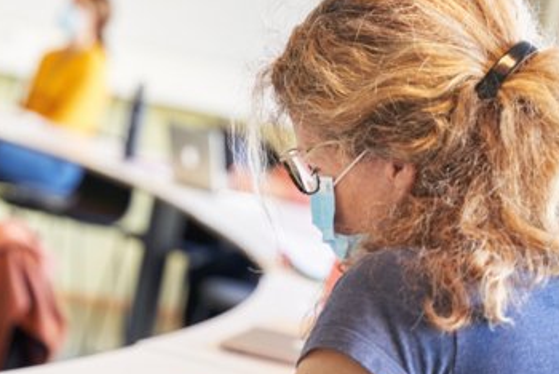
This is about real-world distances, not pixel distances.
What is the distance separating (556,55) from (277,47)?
12.4 inches

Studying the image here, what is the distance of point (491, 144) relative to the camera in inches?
53.2

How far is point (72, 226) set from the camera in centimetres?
780

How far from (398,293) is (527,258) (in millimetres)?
137

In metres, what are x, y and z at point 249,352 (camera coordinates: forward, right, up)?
(2.58, -0.05, -0.30)

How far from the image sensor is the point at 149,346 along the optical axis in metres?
2.52

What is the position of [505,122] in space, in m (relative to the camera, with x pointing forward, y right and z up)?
(1.35, 0.21, 0.06)

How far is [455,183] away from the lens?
53.4 inches

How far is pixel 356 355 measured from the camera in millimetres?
1235

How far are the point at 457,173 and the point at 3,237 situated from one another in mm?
1835

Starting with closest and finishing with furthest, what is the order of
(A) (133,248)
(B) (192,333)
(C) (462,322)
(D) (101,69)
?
(C) (462,322) < (B) (192,333) < (D) (101,69) < (A) (133,248)

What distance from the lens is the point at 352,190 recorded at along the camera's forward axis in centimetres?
144

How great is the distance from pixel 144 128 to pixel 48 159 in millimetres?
1123

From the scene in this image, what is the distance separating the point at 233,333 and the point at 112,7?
477cm

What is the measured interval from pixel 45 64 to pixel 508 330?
5795 mm

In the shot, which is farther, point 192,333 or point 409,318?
point 192,333

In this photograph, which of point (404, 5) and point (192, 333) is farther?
point (192, 333)

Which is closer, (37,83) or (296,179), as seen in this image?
(296,179)

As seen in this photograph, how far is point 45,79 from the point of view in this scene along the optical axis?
6.84m

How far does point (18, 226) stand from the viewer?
309 cm

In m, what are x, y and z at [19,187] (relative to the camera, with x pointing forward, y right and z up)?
(6.52, -1.20, 0.00)

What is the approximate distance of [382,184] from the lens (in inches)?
55.8

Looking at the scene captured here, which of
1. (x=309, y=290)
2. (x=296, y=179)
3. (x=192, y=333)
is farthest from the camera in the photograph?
(x=309, y=290)
